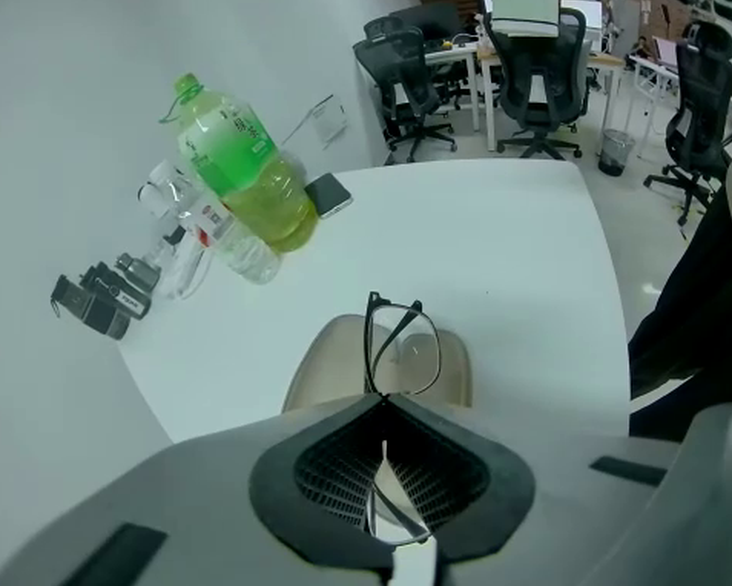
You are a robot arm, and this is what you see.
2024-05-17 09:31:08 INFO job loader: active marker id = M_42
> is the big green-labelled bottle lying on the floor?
no, it's on the table
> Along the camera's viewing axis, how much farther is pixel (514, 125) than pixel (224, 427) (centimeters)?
127.1 centimetres
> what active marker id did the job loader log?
the active marker id logged was M_42.
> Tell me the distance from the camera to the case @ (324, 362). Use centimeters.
20.4 centimetres
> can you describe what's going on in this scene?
a gripper is reaching over a white table in an office, with a pair of dark-framed glasses held up near its jaws above a beige case or tray. some bottles and other small items stand along the wall side of the table. black office chairs and desks are in the background.
